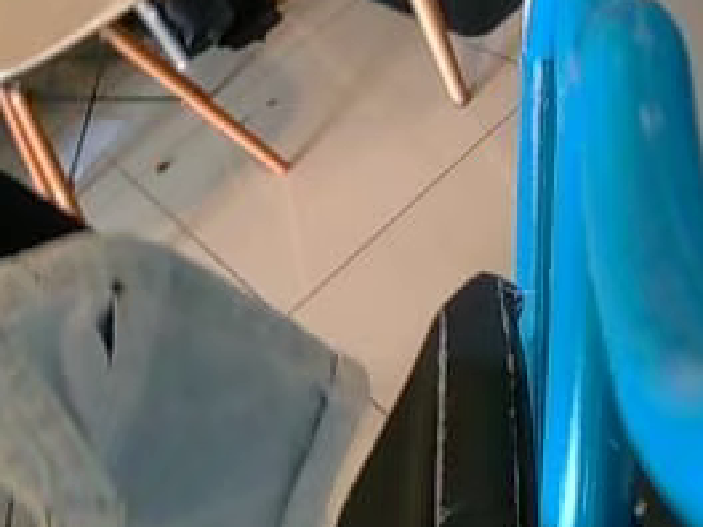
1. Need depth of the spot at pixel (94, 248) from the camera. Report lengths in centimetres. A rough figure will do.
49 centimetres
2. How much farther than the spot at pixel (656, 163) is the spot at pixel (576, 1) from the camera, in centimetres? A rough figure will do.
3 centimetres
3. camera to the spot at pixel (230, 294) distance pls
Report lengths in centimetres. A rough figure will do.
54 centimetres
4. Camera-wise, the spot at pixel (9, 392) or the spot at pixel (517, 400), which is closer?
the spot at pixel (517, 400)
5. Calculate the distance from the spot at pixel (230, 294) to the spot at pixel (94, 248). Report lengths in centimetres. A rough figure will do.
8 centimetres
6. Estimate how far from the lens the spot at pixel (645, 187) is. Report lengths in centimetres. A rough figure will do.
6 centimetres
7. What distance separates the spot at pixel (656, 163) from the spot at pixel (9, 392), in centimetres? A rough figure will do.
40 centimetres
